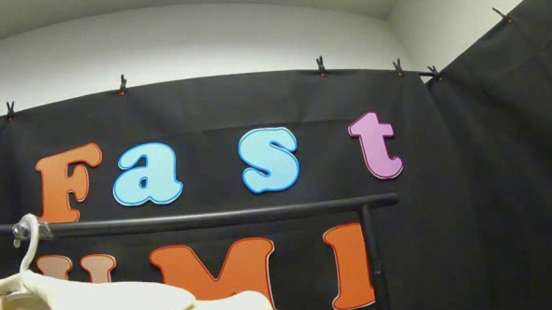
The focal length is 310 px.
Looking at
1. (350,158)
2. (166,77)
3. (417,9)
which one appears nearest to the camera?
(350,158)

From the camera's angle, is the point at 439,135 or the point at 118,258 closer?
the point at 118,258

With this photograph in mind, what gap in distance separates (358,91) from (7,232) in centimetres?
131.5

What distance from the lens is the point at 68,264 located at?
769 millimetres

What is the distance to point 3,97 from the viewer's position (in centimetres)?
133.4

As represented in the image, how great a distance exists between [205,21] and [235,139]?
1381 millimetres

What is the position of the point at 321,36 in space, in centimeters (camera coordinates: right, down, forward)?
(34.1, -98.1, 201.3)

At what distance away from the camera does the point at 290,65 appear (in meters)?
1.82

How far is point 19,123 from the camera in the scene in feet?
3.28

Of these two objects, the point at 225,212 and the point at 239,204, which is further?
the point at 239,204

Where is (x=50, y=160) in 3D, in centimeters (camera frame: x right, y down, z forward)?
(-88.2, -0.6, 94.2)

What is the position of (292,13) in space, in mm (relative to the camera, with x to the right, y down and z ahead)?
(150, -1263, 2103)

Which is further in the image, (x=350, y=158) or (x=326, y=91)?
(x=326, y=91)

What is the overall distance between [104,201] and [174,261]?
0.35m

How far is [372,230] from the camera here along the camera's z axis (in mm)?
379

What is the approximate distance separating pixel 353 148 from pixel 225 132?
0.47 meters

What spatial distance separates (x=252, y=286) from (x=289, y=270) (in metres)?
0.13

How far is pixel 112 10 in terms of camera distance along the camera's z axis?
193.9 centimetres

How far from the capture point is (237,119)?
44.07 inches

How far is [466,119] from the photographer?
1186mm

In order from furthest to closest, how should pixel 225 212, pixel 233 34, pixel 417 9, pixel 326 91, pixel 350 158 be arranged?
pixel 417 9, pixel 233 34, pixel 326 91, pixel 350 158, pixel 225 212

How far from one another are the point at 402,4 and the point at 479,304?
2.81m

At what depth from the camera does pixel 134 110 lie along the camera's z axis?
1107mm
